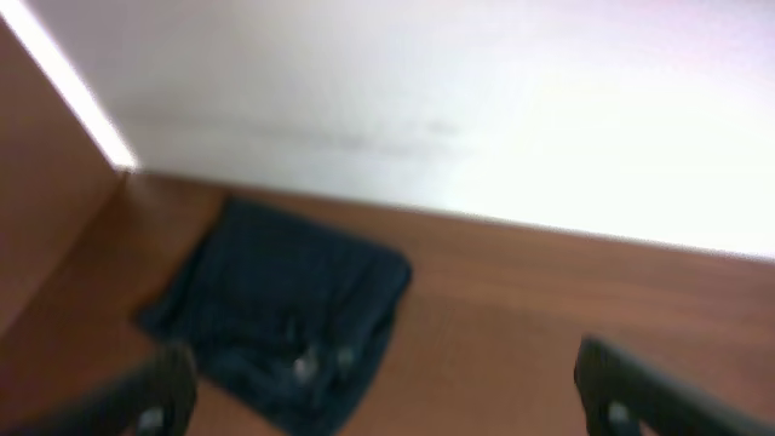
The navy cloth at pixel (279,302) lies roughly 43.6 centimetres from the fingertips.
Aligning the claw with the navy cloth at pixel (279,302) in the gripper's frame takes 14.0 centimetres to the left and 24.4 centimetres down.
